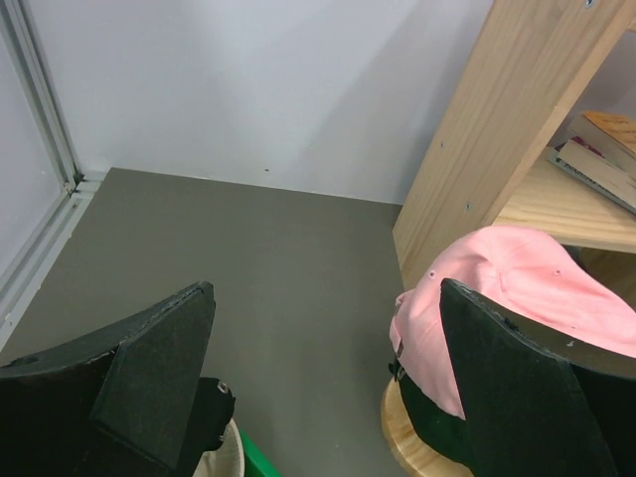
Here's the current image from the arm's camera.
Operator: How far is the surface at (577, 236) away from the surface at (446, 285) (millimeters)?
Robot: 390 millimeters.
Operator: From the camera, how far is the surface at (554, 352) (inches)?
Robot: 3.1 inches.
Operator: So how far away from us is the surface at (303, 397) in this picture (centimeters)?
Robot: 47.1 centimeters.
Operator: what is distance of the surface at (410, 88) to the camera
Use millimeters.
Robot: 598 millimeters.
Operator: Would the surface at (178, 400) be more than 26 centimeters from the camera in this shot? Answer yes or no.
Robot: No.
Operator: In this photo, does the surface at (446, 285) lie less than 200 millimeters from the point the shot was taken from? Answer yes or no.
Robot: Yes.
